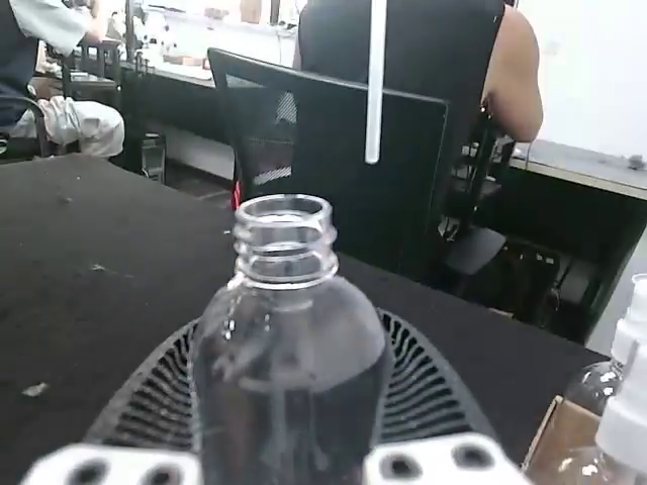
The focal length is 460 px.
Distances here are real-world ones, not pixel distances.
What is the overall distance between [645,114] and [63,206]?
160.5 centimetres

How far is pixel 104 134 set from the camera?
1541 mm

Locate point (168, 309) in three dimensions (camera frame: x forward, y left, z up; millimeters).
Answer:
(349, 114, -55)

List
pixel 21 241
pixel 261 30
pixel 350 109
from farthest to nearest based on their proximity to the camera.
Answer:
pixel 261 30
pixel 350 109
pixel 21 241

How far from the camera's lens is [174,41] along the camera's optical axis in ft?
6.720

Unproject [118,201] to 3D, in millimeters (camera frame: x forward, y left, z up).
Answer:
(522, 226, 41)

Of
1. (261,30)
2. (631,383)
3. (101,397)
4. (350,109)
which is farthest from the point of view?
(261,30)

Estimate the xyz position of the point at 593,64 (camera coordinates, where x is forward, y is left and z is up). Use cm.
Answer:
(145.6, -87.4, 54.9)

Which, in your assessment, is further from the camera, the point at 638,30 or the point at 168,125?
the point at 168,125

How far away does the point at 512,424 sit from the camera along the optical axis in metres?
0.296

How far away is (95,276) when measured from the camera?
378mm

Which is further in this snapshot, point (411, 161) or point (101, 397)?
point (411, 161)

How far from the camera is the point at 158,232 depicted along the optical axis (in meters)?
0.466

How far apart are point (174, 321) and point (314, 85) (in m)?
0.550

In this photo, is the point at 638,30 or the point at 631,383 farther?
the point at 638,30

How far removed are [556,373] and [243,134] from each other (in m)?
0.677

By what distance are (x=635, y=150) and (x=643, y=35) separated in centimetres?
34.0

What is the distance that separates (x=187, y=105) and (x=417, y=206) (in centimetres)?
146.9

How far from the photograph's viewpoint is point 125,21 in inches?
66.33

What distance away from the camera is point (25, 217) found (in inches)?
18.05

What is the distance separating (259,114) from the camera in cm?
83.7

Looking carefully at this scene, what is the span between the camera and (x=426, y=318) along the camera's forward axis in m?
0.384

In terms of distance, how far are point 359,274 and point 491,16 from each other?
592 mm
